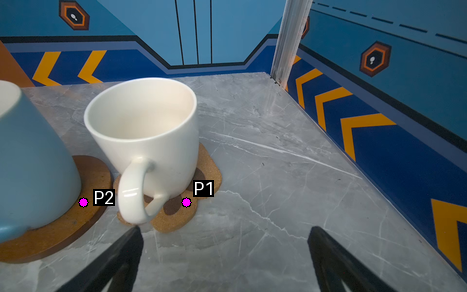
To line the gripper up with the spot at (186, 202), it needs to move four centimetres to the left.
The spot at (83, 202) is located seventeen centimetres from the end effector's fingertips.
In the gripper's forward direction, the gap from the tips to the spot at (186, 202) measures eight centimetres.
